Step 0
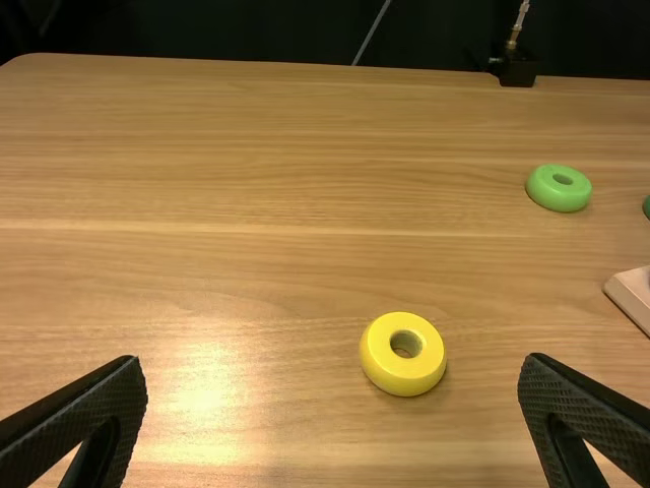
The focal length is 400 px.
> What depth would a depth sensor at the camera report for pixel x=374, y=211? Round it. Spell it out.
thirty-three centimetres
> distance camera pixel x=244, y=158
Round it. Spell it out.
thirty-eight centimetres
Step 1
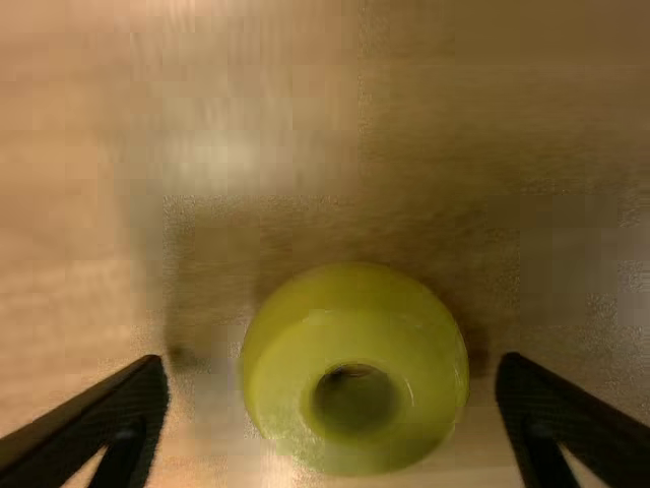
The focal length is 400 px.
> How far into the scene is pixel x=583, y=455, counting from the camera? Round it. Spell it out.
six centimetres
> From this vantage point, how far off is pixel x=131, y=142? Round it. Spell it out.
eight centimetres
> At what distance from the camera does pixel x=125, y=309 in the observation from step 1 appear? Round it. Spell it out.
ten centimetres
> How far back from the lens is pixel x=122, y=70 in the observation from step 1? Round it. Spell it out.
eight centimetres
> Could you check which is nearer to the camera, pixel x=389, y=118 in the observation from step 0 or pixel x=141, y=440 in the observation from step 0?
pixel x=141, y=440 in the observation from step 0
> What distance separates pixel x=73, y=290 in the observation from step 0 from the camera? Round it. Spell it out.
twenty-six centimetres
